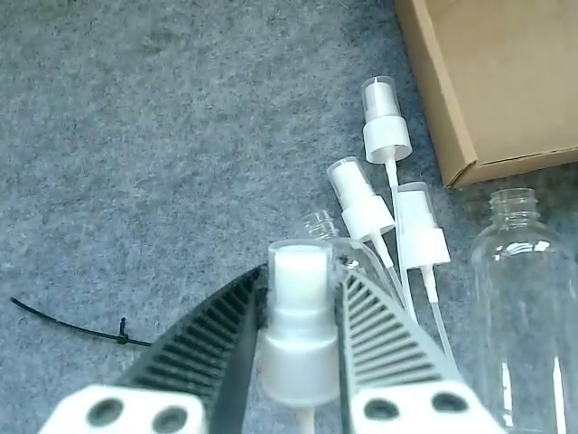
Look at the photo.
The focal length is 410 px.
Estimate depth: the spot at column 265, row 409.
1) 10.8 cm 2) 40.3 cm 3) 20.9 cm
3

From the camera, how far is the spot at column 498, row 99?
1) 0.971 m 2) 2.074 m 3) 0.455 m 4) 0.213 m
4

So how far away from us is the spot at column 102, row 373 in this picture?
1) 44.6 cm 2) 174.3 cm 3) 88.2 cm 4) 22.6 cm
4

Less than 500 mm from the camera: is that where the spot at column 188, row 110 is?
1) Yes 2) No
1

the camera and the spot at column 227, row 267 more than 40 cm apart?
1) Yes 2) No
2

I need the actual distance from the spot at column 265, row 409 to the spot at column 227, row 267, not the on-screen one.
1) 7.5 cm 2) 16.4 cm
1

